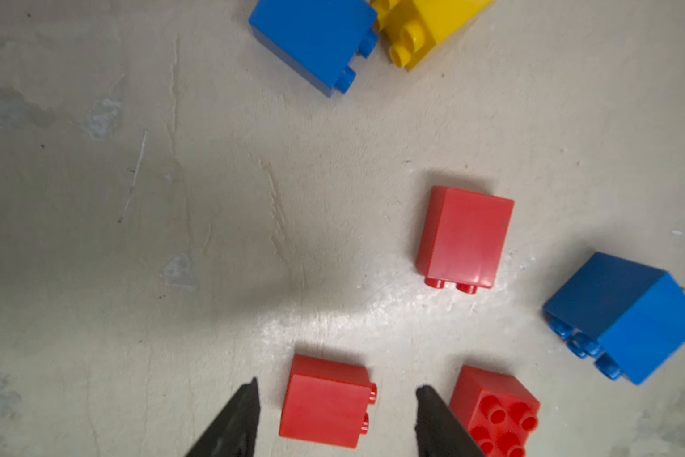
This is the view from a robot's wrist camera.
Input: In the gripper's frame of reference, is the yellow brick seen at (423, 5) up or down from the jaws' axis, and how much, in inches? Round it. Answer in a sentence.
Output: In the gripper frame, the vertical correction needed to align with the yellow brick seen at (423, 5) is 4 in up.
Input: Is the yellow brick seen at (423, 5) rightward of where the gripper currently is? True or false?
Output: true
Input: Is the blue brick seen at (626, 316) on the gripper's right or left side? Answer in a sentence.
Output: The blue brick seen at (626, 316) is positioned to the gripper's right.
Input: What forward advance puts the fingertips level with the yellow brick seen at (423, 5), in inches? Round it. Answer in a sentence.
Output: Projected onto the approach axis, the distance from the fingertips to the yellow brick seen at (423, 5) comes to 2 in.
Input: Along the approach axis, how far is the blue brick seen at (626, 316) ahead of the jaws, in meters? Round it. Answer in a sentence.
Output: Along where the gripper points, the separation between its tips and the blue brick seen at (626, 316) is 0.03 m.
